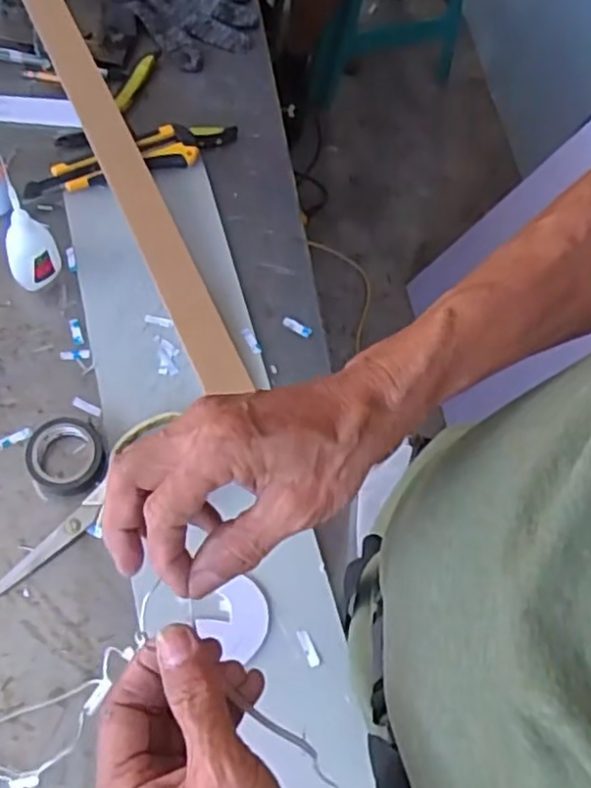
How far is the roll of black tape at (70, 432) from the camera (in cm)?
55.1
